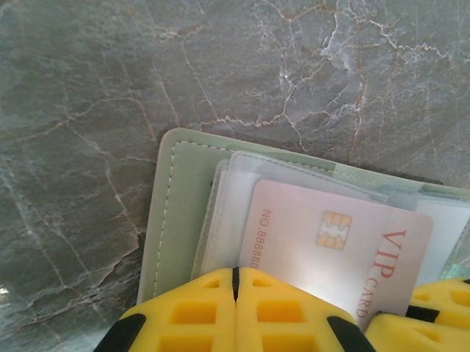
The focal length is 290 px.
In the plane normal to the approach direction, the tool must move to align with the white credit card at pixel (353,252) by 1.5 inches right and 0.4 inches up.
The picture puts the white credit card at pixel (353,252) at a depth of 3.6 inches.
